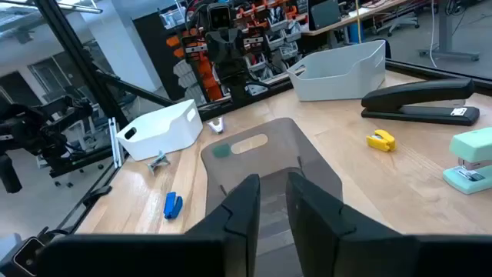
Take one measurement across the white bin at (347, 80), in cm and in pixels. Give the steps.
Real size ~ 19.5 cm
Opposite edges: (293, 84), (384, 66)
Size in pixels = sqrt((384 - 293)**2 + (84 - 66)**2) = 93 px
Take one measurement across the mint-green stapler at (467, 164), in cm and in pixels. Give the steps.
Real size ~ 6.1 cm
Opposite edges: (467, 132), (467, 194)
Size in pixels = 194 - 132 = 62 px
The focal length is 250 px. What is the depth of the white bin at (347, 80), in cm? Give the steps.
Depth = focal length * real size / size in pixels = 250 * 19.5 / 93 = 52.4 cm
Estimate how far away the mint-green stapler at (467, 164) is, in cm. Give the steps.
Depth = focal length * real size / size in pixels = 250 * 6.1 / 62 = 24.6 cm
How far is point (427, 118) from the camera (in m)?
0.36
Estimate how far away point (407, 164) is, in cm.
30.6
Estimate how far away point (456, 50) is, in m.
2.76
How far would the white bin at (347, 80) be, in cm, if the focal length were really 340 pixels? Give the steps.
Depth = focal length * real size / size in pixels = 340 * 19.5 / 93 = 71.3 cm
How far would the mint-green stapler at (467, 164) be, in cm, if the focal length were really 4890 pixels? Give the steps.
Depth = focal length * real size / size in pixels = 4890 * 6.1 / 62 = 481.1 cm
